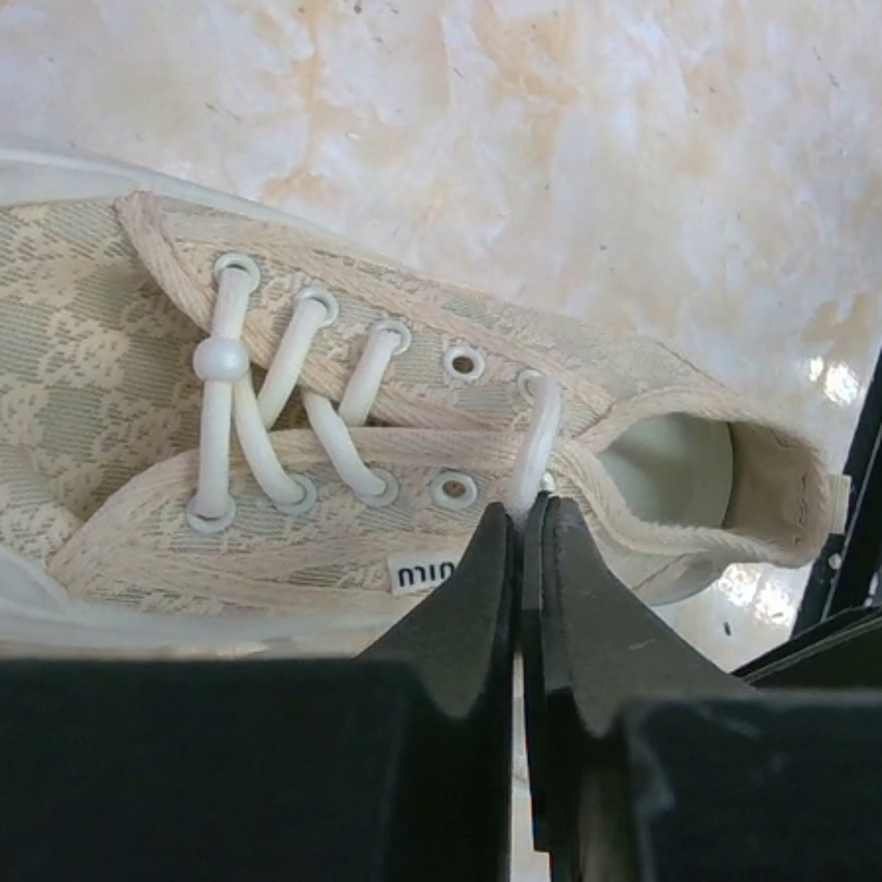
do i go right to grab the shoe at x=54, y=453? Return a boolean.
False
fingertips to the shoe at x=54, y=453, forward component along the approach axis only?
0.009 metres
